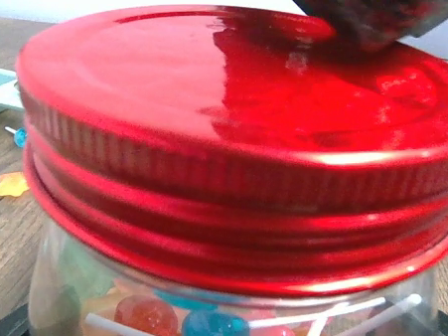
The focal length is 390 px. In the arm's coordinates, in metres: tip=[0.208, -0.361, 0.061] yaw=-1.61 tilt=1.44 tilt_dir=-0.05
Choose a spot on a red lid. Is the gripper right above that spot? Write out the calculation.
Red lid: at (223, 150)
Spot straight below the gripper: (224, 308)
Gap right in the image ≈ -0.007 m
Gap up in the image ≈ -0.028 m (as if seen from straight overhead; perspective puts the point's pixel above the landing spot)
Image right, in the arm's axes = (cos(yaw), sin(yaw)) = (cos(-1.61), sin(-1.61)) = (-0.039, -0.999)
Image up, in the arm's axes = (-sin(yaw), cos(yaw)) = (0.999, -0.039)
Move = gap right × image right + gap up × image up = -0.007 × (-0.039, -0.999) + (-0.028) × (0.999, -0.039) = (-0.028, 0.008) m
Goal = tip + move = (0.208, -0.361) + (-0.028, 0.008) = (0.180, -0.353) m
Length of the move = √((-0.028)² + 0.008²) = 0.029 m
Lined up (within 0.02 m)? 0.029 ≥ 0.02, so no
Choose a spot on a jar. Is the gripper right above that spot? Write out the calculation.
Jar: at (251, 185)
Spot straight below the gripper: (224, 308)
Gap right in the image ≈ -0.004 m
Gap up in the image ≈ -0.029 m (as if seen from straight overhead; perspective puts the point's pixel above the landing spot)
Image right, in the arm's axes = (cos(yaw), sin(yaw)) = (cos(-1.61), sin(-1.61)) = (-0.039, -0.999)
Image up, in the arm's axes = (-sin(yaw), cos(yaw)) = (0.999, -0.039)
Move = gap right × image right + gap up × image up = -0.004 × (-0.039, -0.999) + (-0.029) × (0.999, -0.039) = (-0.029, 0.005) m
Goal = tip + move = (0.208, -0.361) + (-0.029, 0.005) = (0.179, -0.356) m
Length of the move = √((-0.029)² + 0.005²) = 0.029 m
Lined up (within 0.02 m)? 0.029 ≥ 0.02, so no
